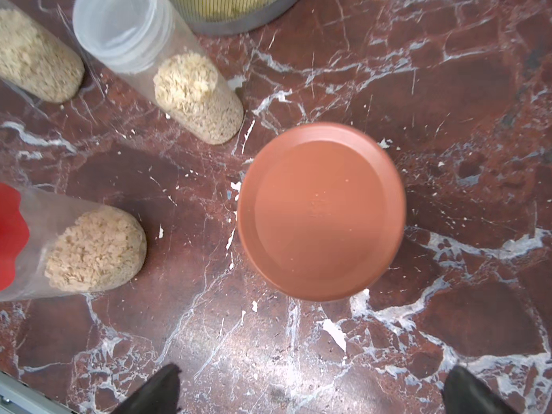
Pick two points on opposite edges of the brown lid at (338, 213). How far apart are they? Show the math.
True span ~ 8.0 cm
Edge pixels: (239, 202), (404, 221)
Span in pixels = sqrt((404 - 239)**2 + (221 - 202)**2) = 166 px
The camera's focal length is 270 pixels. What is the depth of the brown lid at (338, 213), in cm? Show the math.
Distance = focal length * true span / span in pixels = 270 * 8.0 / 166 = 13.0 cm
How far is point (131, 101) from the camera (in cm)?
28.8
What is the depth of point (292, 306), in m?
0.235
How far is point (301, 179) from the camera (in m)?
0.130
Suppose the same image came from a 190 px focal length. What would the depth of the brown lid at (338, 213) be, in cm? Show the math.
Distance = focal length * true span / span in pixels = 190 * 8.0 / 166 = 9.2 cm
